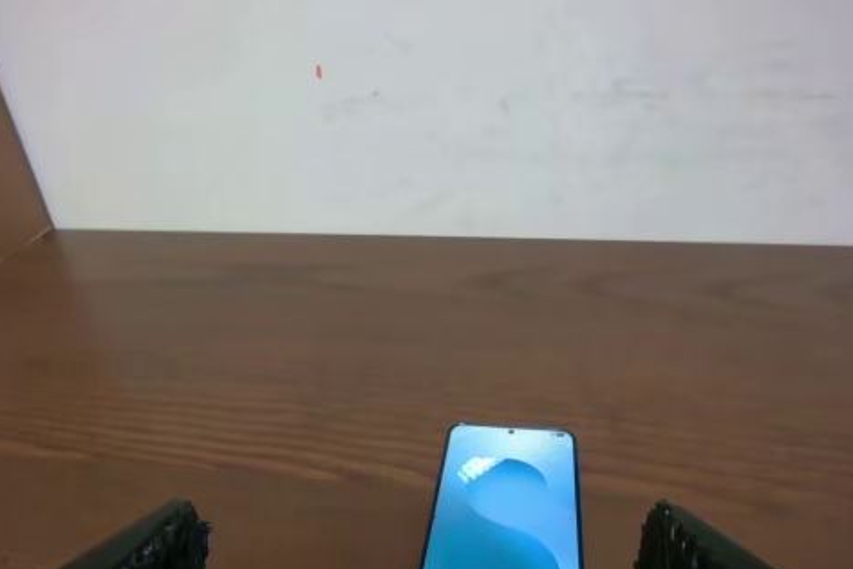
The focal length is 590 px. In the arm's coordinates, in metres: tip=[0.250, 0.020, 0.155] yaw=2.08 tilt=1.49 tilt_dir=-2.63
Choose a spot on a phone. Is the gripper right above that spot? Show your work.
Phone: pixel (501, 568)
Spot straight below the gripper: below the picture
Gap right in the picture ~ 0.029 m
Gap up in the picture ~ 0.110 m
Picture right, in the arm's axes = (cos(yaw), sin(yaw)) = (cos(2.08), sin(2.08)) = (-0.487, 0.873)
Picture up, in the arm's axes = (-sin(yaw), cos(yaw)) = (-0.873, -0.487)
Move = gap right * picture right + gap up * picture up = 0.029 * (-0.487, 0.873) + 0.110 * (-0.873, -0.487) = (-0.110, -0.028) m
Goal = tip + move = (0.250, 0.020) + (-0.110, -0.028) = (0.140, -0.008) m
Distance to move = sqrt((-0.110)**2 + (-0.028)**2) = 0.114 m
Lined up (within 0.02 m)? 0.114 >= 0.02, so no
